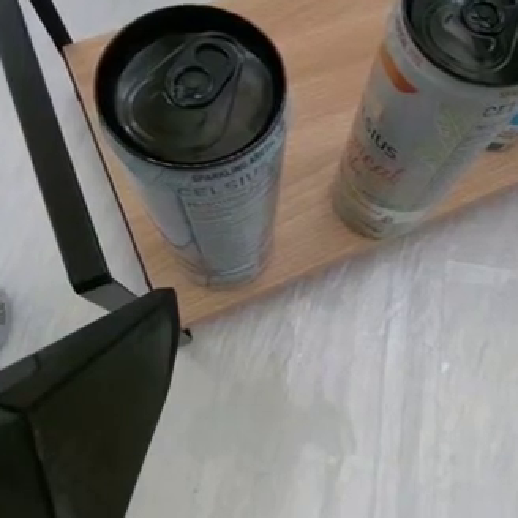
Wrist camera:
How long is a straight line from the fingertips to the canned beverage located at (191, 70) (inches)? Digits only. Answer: 3.5
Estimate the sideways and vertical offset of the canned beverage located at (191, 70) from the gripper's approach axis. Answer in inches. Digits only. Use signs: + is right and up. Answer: (-1.8, 1.9)
